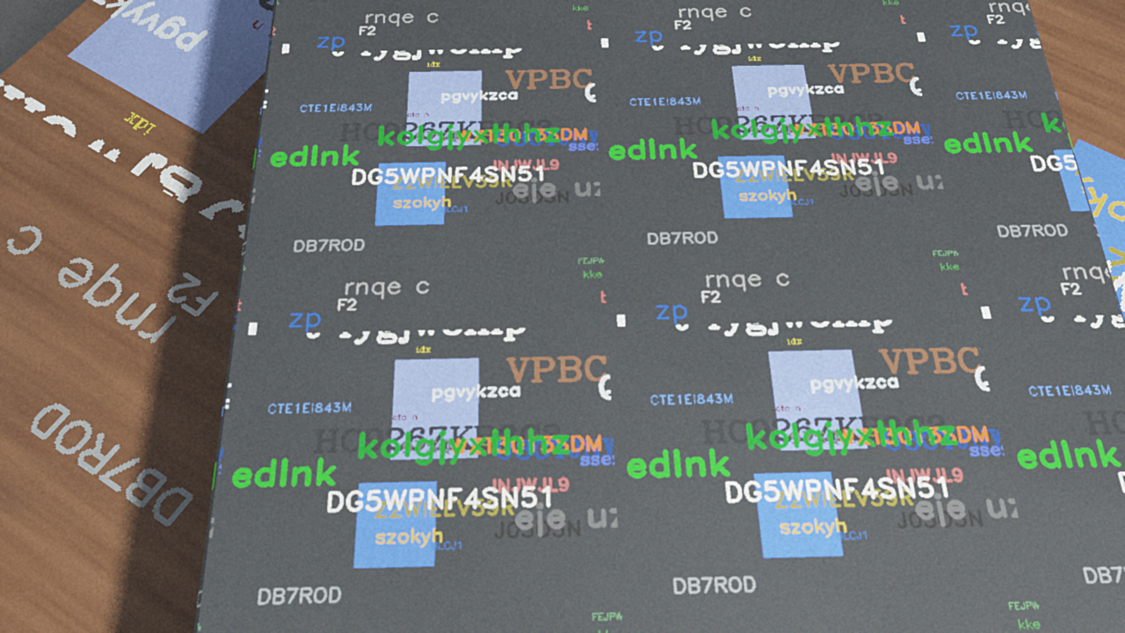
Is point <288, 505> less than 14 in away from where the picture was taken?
Yes.
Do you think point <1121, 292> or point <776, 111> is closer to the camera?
point <776, 111>
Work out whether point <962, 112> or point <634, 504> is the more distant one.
point <962, 112>
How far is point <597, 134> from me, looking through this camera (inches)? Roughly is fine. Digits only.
9
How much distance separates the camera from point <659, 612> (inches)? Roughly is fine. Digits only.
7
